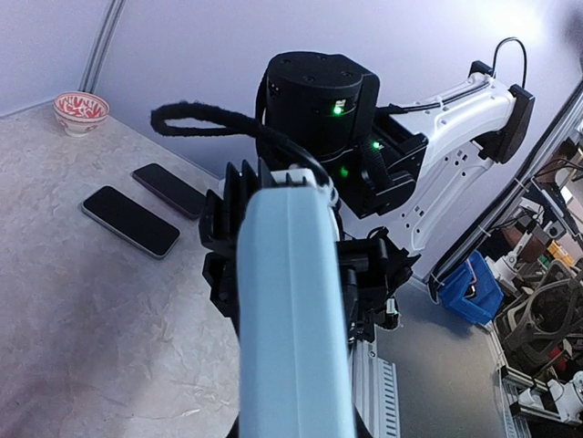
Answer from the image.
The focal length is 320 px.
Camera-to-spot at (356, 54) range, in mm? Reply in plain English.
Looking through the camera, the spot at (356, 54) is about 574 millimetres away.
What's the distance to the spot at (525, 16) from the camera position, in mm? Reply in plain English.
The depth of the spot at (525, 16) is 461 millimetres.
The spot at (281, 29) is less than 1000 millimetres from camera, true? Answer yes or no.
yes
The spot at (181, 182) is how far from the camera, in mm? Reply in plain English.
From the viewpoint of this photo, the spot at (181, 182) is 564 millimetres away.
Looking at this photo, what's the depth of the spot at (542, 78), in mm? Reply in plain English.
The picture puts the spot at (542, 78) at a depth of 514 millimetres.
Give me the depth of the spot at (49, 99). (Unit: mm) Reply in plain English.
From the viewpoint of this photo, the spot at (49, 99) is 552 millimetres away.
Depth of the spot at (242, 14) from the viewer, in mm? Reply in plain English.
The z-distance from the camera to the spot at (242, 14) is 563 millimetres.
